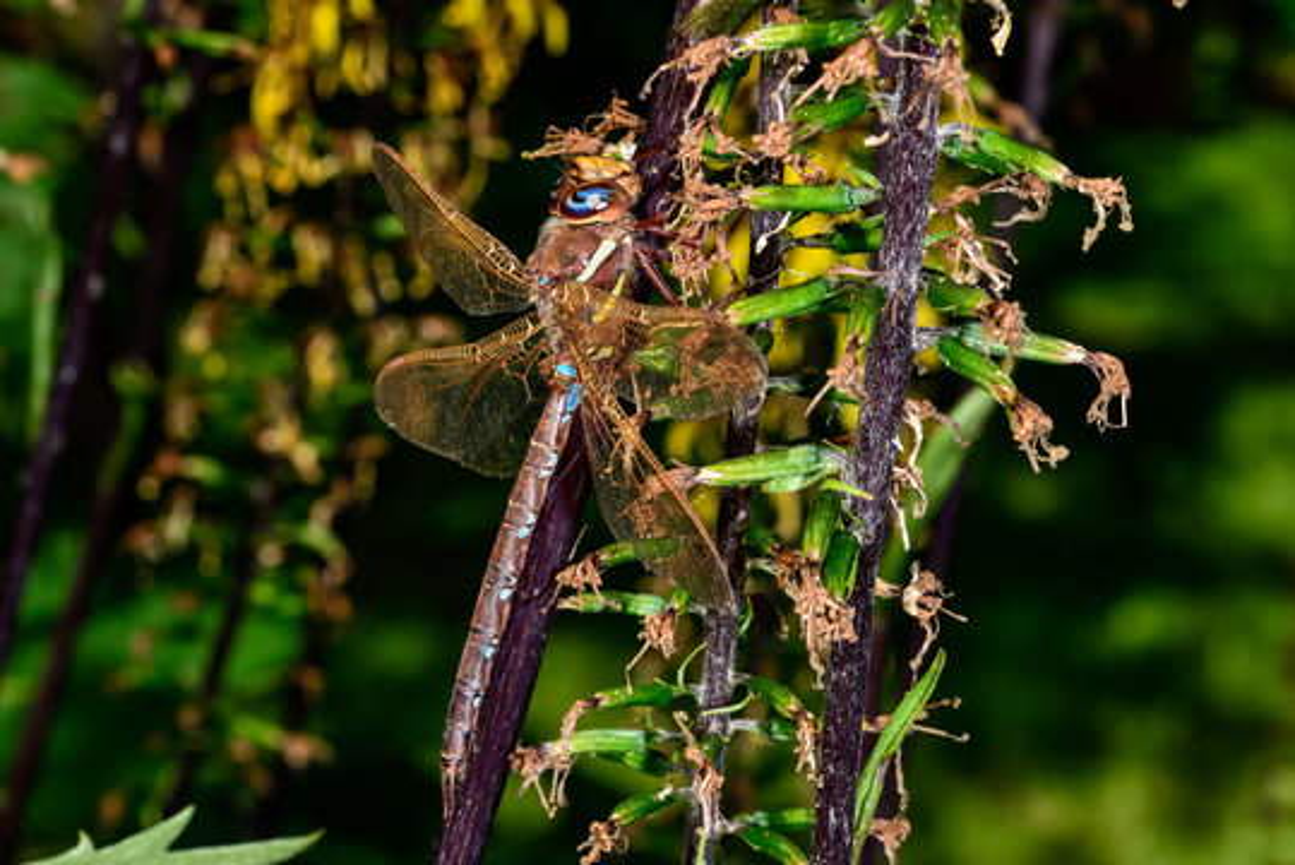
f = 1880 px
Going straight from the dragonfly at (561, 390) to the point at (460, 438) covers 3 cm.
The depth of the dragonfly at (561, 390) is 23 cm.
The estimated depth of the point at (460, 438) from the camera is 26 cm.
